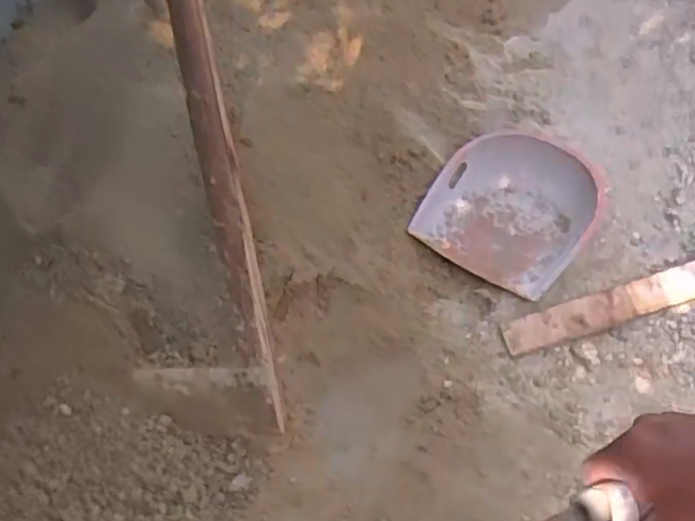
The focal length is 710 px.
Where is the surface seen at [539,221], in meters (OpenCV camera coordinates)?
(0.491, -0.100, 1.794)

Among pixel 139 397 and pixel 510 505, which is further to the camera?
pixel 139 397

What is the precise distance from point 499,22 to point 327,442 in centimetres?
149.4

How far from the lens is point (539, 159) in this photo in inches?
72.16

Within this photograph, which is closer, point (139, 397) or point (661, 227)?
point (139, 397)

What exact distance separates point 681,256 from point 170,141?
4.110 feet

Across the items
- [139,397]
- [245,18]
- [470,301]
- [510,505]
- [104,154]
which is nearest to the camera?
[510,505]

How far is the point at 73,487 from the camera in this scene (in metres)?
1.550

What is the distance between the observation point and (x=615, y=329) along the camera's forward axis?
5.100 ft

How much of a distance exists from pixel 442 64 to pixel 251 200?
2.503ft

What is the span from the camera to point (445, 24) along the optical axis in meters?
2.191

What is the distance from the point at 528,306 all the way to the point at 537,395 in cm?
21.3

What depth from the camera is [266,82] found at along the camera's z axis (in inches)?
72.21

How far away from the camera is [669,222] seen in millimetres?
1696

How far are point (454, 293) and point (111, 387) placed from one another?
80.2 cm

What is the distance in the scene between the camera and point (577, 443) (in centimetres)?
145.1

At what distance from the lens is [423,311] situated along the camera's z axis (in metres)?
1.682

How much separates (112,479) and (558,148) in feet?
4.345

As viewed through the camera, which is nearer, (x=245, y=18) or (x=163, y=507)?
(x=163, y=507)

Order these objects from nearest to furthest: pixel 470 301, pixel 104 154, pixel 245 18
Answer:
1. pixel 470 301
2. pixel 104 154
3. pixel 245 18

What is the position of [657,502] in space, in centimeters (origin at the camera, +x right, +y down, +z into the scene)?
(18.0, 14.0, 40.3)

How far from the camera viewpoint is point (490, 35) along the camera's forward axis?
2239mm

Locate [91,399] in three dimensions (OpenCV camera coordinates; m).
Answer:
(-0.551, 0.300, 1.570)
